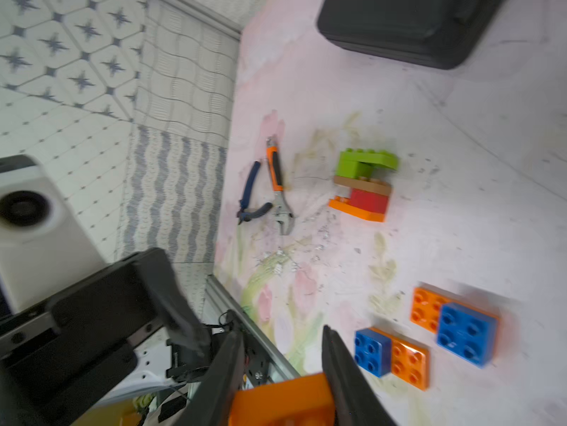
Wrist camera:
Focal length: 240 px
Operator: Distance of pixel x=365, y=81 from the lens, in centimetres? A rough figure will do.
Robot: 32 cm.
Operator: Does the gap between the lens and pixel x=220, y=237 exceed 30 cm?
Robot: Yep.
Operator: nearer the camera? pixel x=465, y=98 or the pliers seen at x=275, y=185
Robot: It looks like pixel x=465, y=98 is nearer.
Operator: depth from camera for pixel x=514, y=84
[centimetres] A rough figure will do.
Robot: Looks like 19 cm.
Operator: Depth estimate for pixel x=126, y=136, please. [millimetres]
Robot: Its depth is about 611 mm.
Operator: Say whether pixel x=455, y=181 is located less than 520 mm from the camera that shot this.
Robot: Yep.
